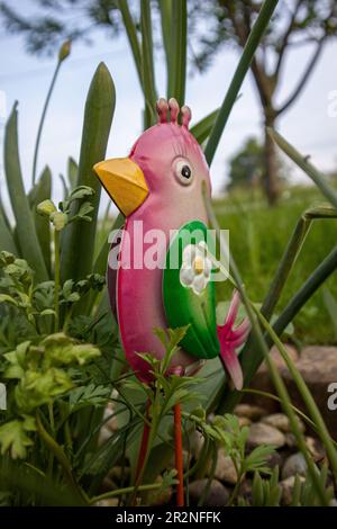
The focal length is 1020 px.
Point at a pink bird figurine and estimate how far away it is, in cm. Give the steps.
Pixel: (169, 287)
Opposite edges: (158, 101), (182, 503)
Span in the image = √((182 - 158)² + (503 - 101)²) = 403 px
Actual span ≈ 20.3 cm
Depth = focal length × actual span / span in the image = 1020 × 20.3 / 403 = 51.4 cm
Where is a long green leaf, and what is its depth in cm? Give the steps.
Pixel: (267, 358)
Opposite edges: (205, 194), (324, 502)
Span in the image = √((324 - 205)² + (502 - 194)²) = 330 px
Actual span ≈ 14.0 cm
Depth = focal length × actual span / span in the image = 1020 × 14.0 / 330 = 43.3 cm
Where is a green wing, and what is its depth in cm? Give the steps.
Pixel: (187, 296)
Opposite edges: (180, 229), (199, 357)
Span in the image = √((199 - 180)² + (357 - 229)²) = 129 px
Actual span ≈ 6.6 cm
Depth = focal length × actual span / span in the image = 1020 × 6.6 / 129 = 52.2 cm
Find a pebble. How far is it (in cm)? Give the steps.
Pixel: (212, 495)
Opposite edges: (189, 490), (229, 496)
Span in the image = √((229 - 189)² + (496 - 490)²) = 40 px
Actual span ≈ 2.6 cm
Depth = focal length × actual span / span in the image = 1020 × 2.6 / 40 = 66.3 cm
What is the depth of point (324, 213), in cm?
51.7
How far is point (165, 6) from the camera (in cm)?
64.3
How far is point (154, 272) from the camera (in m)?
0.51
